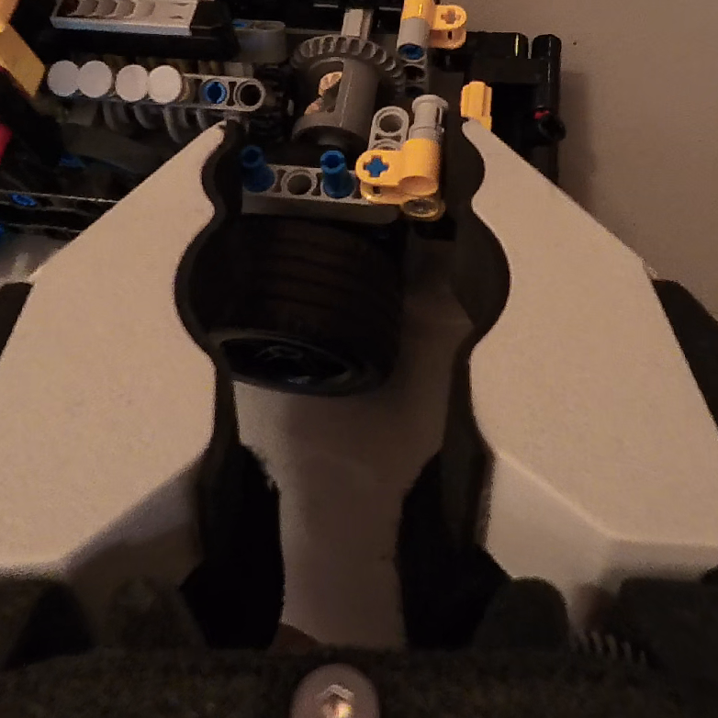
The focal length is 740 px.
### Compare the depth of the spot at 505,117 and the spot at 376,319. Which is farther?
the spot at 505,117

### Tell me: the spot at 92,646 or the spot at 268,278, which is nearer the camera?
the spot at 92,646

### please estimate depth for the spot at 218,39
approximately 143 mm

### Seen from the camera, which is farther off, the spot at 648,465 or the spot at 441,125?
the spot at 441,125

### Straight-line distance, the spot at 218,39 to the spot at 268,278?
approximately 53 mm

